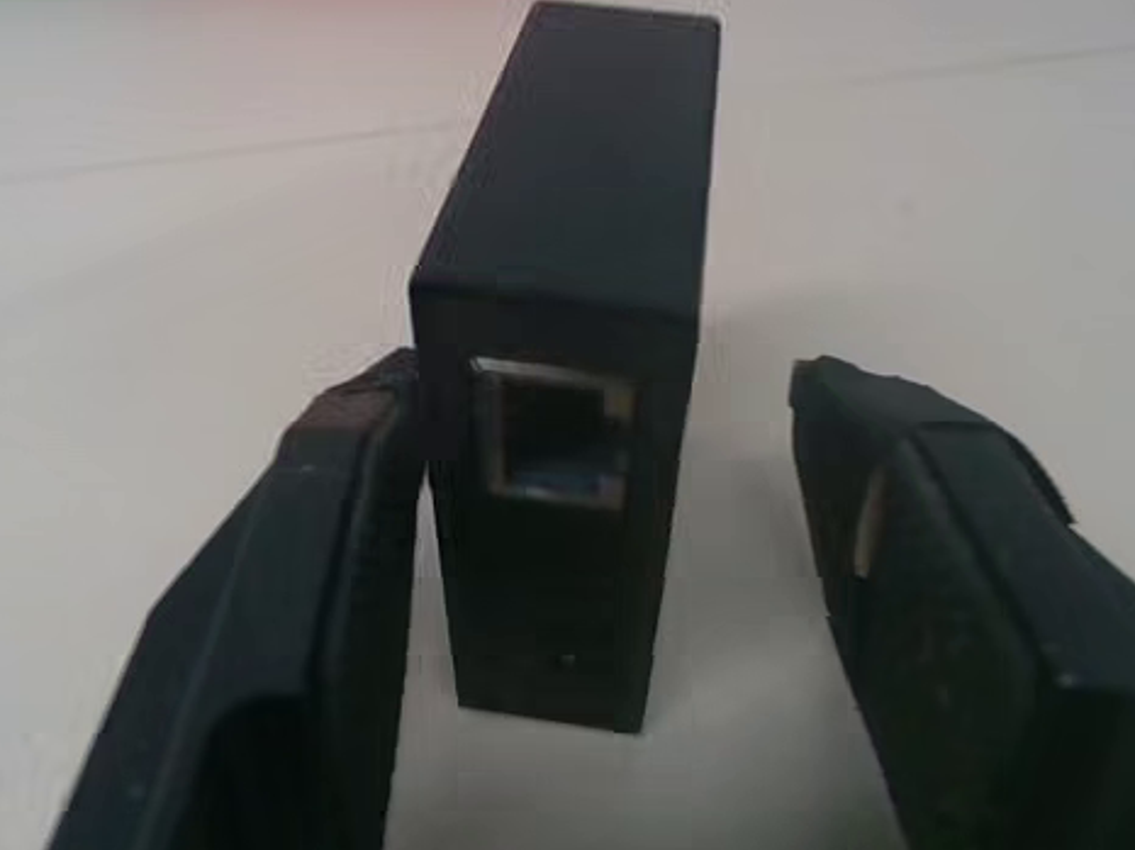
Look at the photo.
the small black box span across (cm): 2.2
the small black box real-world length (cm): 7.9
the small black box camera range (cm): 7.5
